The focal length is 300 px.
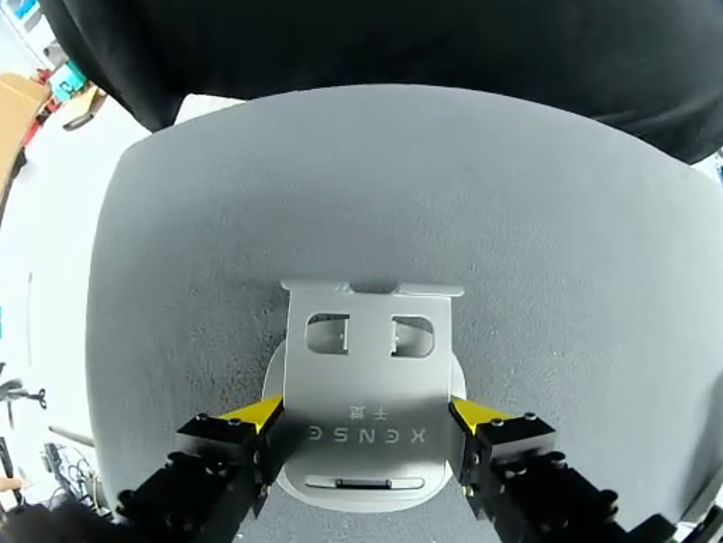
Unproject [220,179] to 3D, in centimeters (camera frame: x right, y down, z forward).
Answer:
(-7.5, -5.0, 14.2)

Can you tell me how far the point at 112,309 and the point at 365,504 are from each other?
0.162 m

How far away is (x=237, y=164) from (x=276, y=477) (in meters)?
0.149

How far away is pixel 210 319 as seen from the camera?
0.126m

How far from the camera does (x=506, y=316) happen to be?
0.130 meters

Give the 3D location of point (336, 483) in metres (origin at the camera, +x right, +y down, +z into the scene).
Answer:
(-0.010, 0.075, 0.087)

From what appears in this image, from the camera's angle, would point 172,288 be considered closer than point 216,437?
No

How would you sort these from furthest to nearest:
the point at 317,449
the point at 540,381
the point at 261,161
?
1. the point at 261,161
2. the point at 540,381
3. the point at 317,449

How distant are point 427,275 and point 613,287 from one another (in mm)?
126

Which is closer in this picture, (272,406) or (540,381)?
(272,406)

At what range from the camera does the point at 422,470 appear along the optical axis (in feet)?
0.283

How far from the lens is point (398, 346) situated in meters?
0.106

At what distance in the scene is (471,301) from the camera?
0.131 meters

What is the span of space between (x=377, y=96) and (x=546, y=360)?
0.175 metres

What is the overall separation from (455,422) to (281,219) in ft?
0.376

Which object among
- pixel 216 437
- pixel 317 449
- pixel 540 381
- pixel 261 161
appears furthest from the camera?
pixel 261 161

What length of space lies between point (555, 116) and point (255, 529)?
323 millimetres

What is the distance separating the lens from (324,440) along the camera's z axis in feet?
0.294

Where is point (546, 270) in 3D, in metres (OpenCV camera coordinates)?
(0.097, -0.002, 0.136)

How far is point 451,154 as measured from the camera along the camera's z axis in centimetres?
14.9

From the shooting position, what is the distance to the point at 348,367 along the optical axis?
0.098m

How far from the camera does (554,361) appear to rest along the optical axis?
125 millimetres

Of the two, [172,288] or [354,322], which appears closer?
[354,322]
